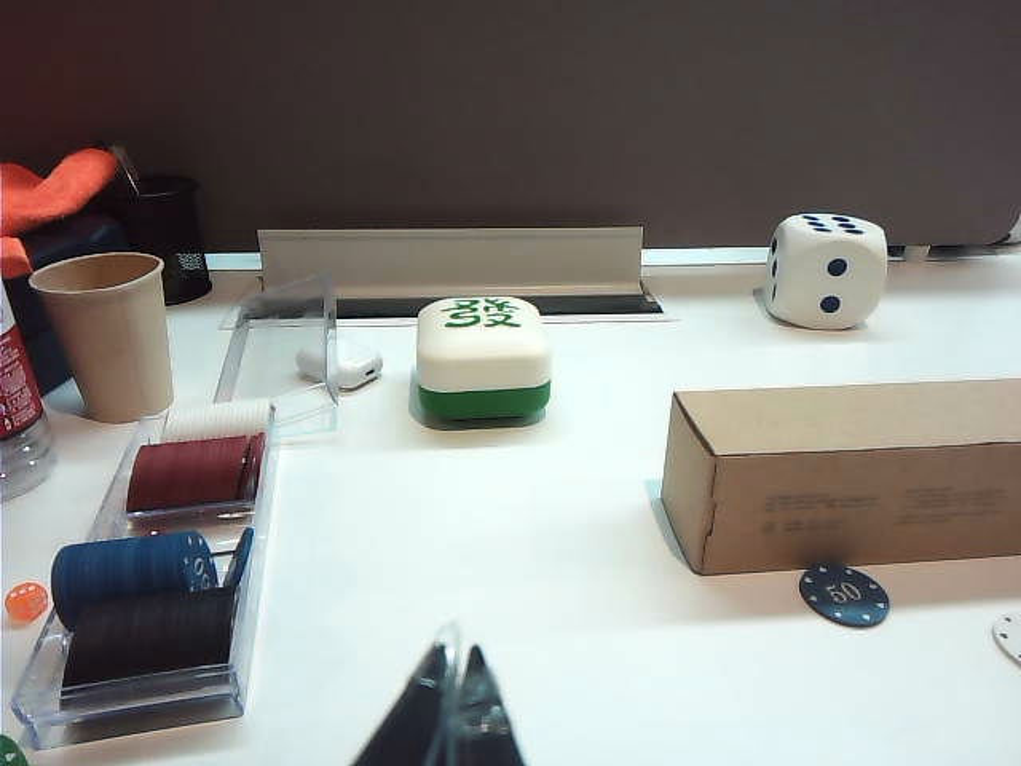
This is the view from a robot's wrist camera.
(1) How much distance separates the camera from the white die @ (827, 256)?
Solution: 59.2 cm
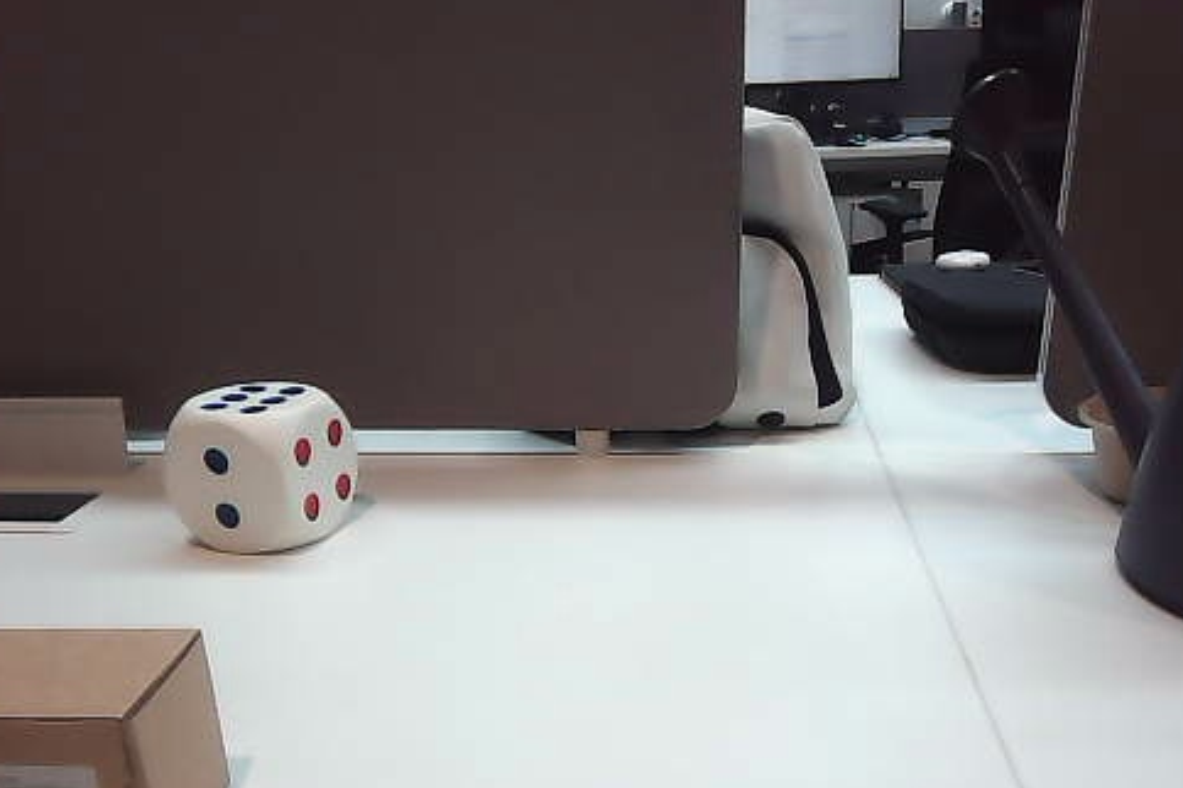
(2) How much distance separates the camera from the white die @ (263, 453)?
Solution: 60.6 cm
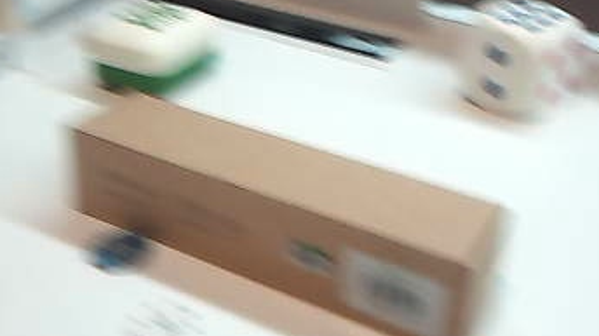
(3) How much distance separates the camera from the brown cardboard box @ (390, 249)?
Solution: 42.9 cm
